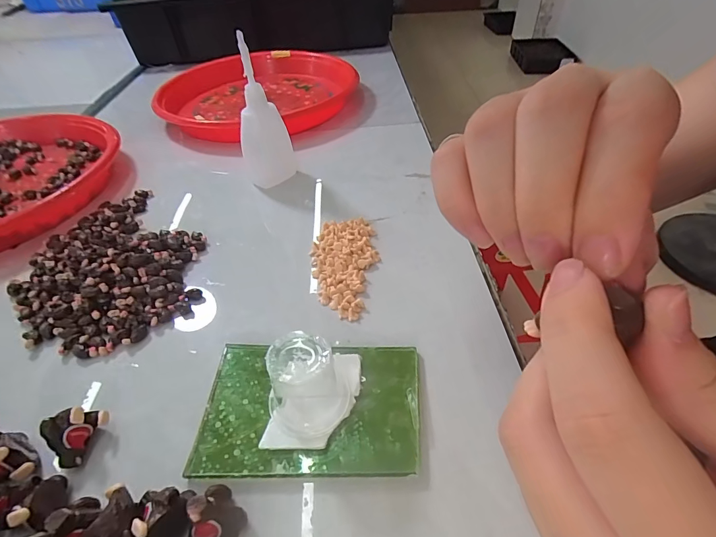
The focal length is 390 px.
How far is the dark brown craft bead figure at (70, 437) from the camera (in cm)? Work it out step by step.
Edges: (40, 423), (107, 422)
True size ≈ 3.1 cm
Size in pixels = √((107 - 40)² + (423 - 422)²) = 67 px
Depth = focal length · true size / size in pixels = 390 · 3.1 / 67 = 18.0 cm
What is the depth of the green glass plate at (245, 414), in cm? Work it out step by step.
Edges: (203, 413), (419, 413)
True size ≈ 10.6 cm
Size in pixels = 419 - 203 = 216 px
Depth = focal length · true size / size in pixels = 390 · 10.6 / 216 = 19.1 cm
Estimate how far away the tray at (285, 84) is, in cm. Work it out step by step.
Edges: (151, 108), (360, 81)
True size ≈ 26.6 cm
Size in pixels = √((360 - 151)² + (108 - 81)²) = 211 px
Depth = focal length · true size / size in pixels = 390 · 26.6 / 211 = 49.2 cm
